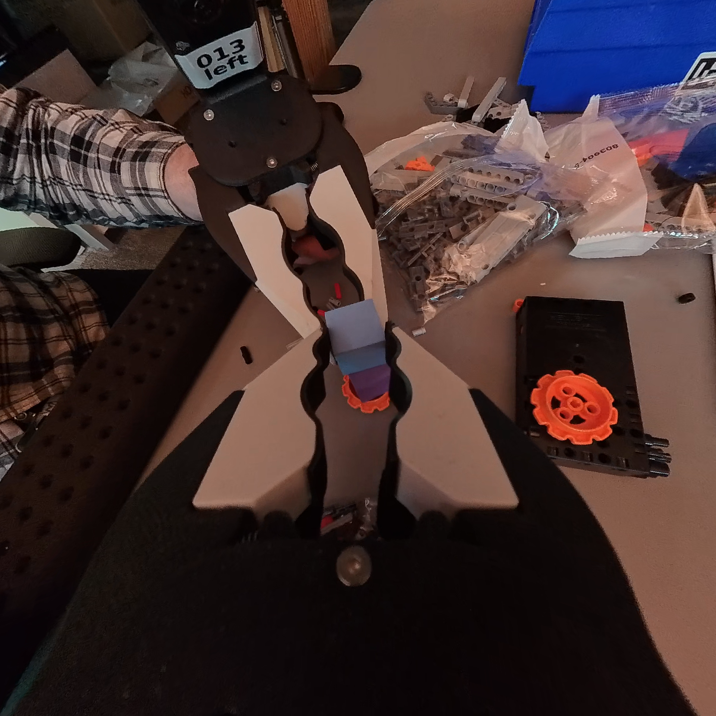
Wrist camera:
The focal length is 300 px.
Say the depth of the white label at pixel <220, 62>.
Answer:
5.7 in.
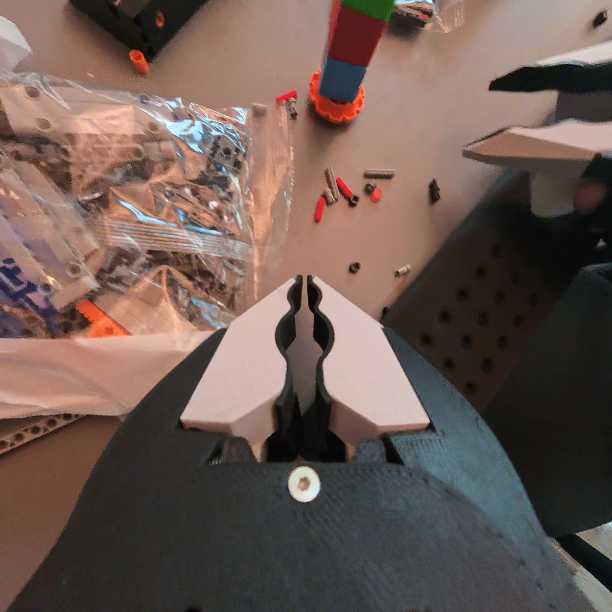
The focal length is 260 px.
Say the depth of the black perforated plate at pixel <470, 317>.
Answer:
6.9 in.
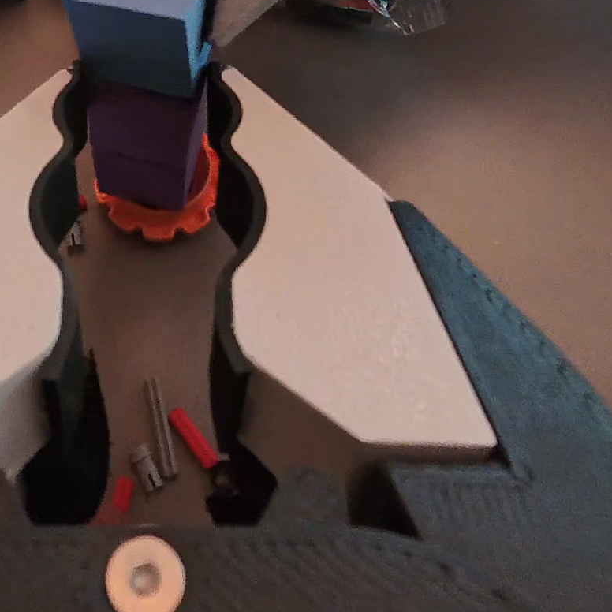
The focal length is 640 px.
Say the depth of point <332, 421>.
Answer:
2.8 in.
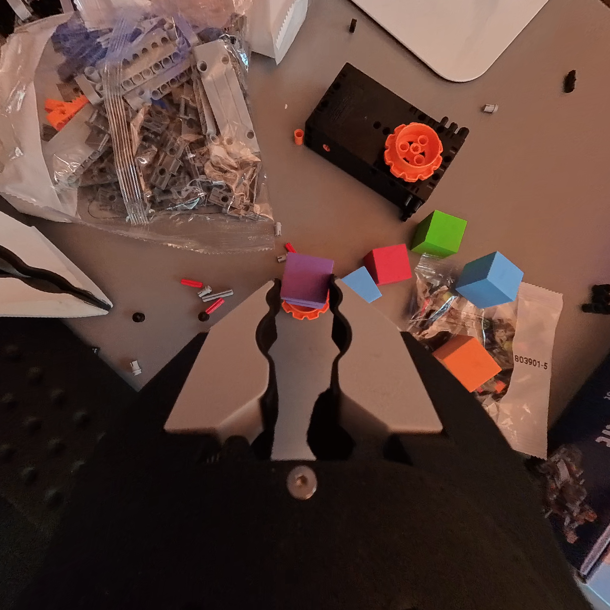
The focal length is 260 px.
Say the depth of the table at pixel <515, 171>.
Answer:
8.4 in.
